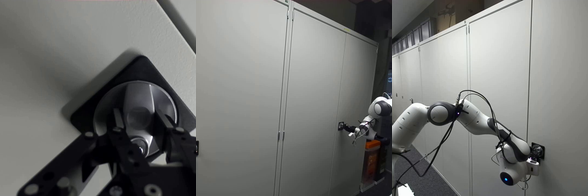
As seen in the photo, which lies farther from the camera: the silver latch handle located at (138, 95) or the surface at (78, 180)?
the silver latch handle located at (138, 95)
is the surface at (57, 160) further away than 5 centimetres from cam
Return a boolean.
true
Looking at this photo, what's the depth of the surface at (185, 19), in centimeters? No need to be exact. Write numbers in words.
fourteen centimetres
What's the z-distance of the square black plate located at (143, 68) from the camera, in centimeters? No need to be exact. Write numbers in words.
fifteen centimetres
